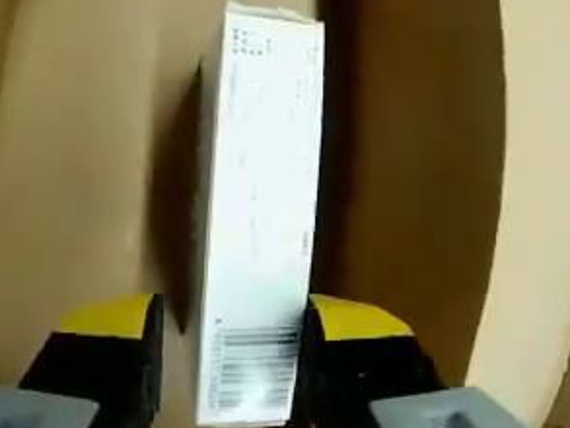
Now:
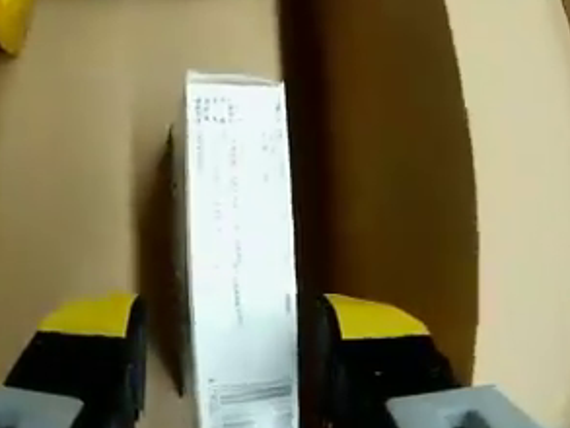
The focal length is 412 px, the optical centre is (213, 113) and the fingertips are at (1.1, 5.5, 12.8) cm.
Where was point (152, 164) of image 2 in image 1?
[177, 95]
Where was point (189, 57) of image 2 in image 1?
out of view
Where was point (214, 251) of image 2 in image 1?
[235, 188]
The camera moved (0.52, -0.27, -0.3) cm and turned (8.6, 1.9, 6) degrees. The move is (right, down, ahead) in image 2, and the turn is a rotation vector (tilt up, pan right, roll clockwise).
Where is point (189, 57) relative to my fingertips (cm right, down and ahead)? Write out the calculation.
Match in image 1: out of view, so can't triangulate
Depth ≈ 18.2 cm
Right of the camera = (x − centre x) × depth / focal length = (189 − 213) × 18.2 / 412 = -1.1 cm
Down from the camera = (y − centre y) × depth / focal length = (57 − 113) × 18.2 / 412 = -2.5 cm
Offset = (right, down, depth) − fingertips = (-1.1, -2.5, 18.2) − (1.1, 5.5, 12.8) = (-2.2, -8.0, 5.4) cm
Between the fingers? no
